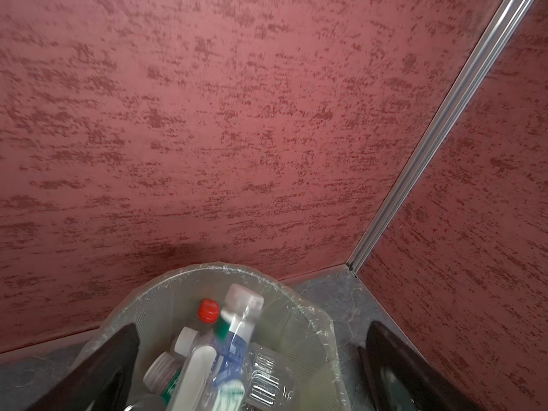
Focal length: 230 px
To center the gripper on the red cap located at 209,311, go left or right?
Answer: Left
How big is the gap between the gripper tips and the motion-blurred white-capped bottle located at 235,331?
Answer: 10 inches
